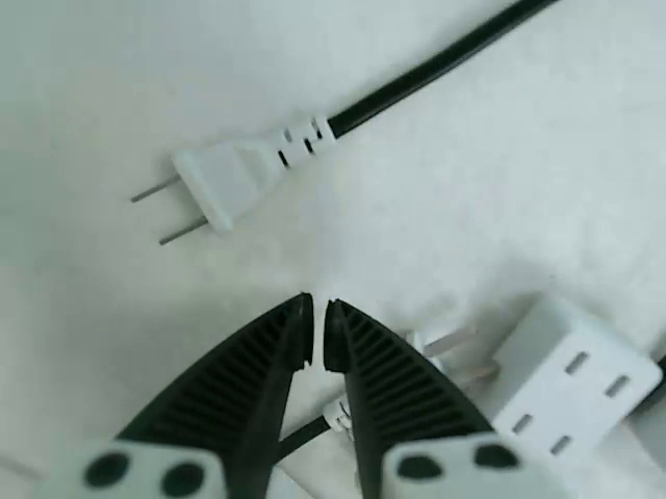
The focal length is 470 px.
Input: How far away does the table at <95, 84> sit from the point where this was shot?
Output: about 129 millimeters
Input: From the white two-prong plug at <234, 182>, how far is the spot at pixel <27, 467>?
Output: about 139 millimeters
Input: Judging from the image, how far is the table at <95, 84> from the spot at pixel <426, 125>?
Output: about 90 millimeters
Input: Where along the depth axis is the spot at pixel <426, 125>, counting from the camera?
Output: about 125 millimeters
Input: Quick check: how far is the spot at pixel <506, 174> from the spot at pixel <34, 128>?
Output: about 132 millimeters
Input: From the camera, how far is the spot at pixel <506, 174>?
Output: about 128 millimeters
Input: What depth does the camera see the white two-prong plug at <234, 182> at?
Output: about 135 millimeters
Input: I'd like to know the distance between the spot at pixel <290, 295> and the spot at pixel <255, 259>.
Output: about 16 millimeters
